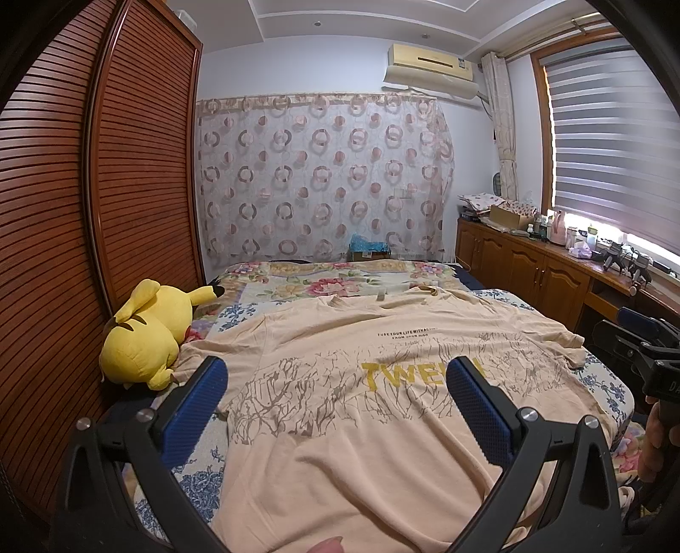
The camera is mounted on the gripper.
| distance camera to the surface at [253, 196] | 208 cm |
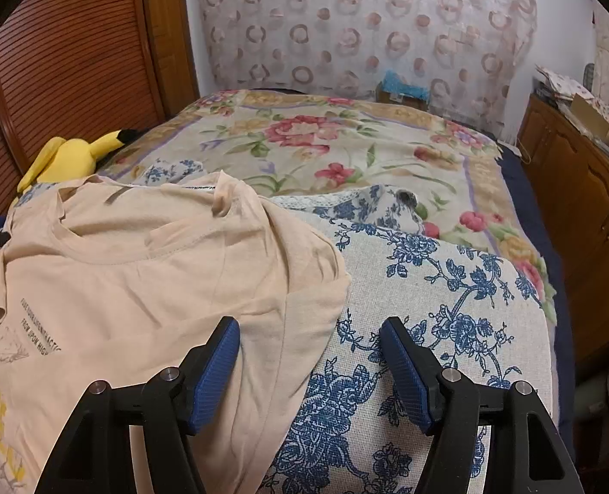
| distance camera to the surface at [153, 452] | 4 cm |
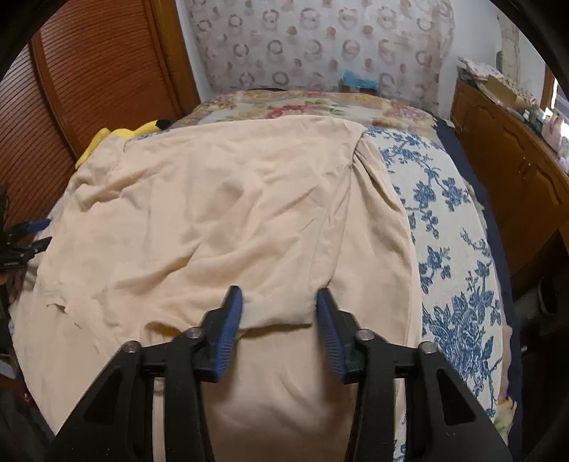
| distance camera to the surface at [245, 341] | 11 cm |
